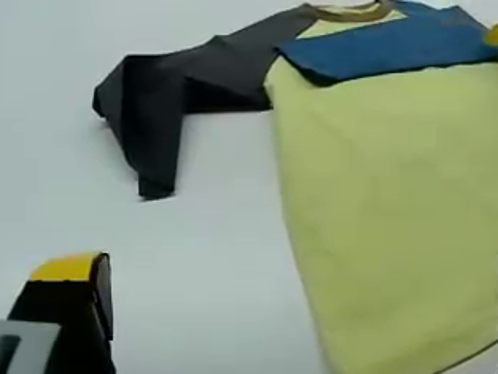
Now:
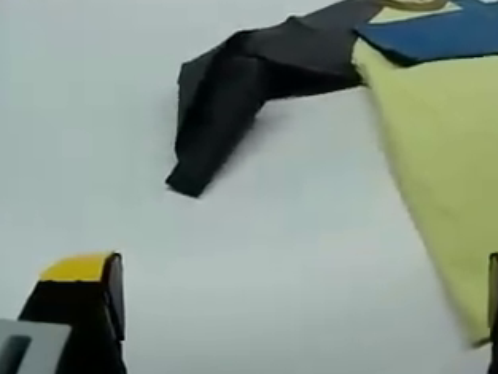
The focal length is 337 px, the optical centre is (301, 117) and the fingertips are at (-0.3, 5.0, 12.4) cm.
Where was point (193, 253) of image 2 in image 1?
[154, 259]
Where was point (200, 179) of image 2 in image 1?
[162, 188]
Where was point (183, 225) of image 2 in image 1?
[146, 231]
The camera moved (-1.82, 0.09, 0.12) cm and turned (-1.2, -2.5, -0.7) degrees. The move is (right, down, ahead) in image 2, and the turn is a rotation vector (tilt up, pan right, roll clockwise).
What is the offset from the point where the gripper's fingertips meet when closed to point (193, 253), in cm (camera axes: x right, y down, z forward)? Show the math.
In image 1: (154, 259)
Lens distortion: too large to triangulate
Depth ≈ 18.3 cm
Right of the camera ≈ -6.5 cm
Down from the camera ≈ 8.2 cm
Offset = (right, down, depth) − fingertips = (-6.5, 8.2, 18.3) − (-0.3, 5.0, 12.4) = (-6.2, 3.2, 5.9) cm
Is that point where the fingertips would close? no
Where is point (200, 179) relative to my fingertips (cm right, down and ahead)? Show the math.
In image 1: (162, 188)
Lens distortion: too large to triangulate
Depth ≈ 22.2 cm
Right of the camera ≈ -7.0 cm
Down from the camera ≈ 4.3 cm
Offset = (right, down, depth) − fingertips = (-7.0, 4.3, 22.2) − (-0.3, 5.0, 12.4) = (-6.7, -0.7, 9.8) cm
Is that point where the fingertips would close? no
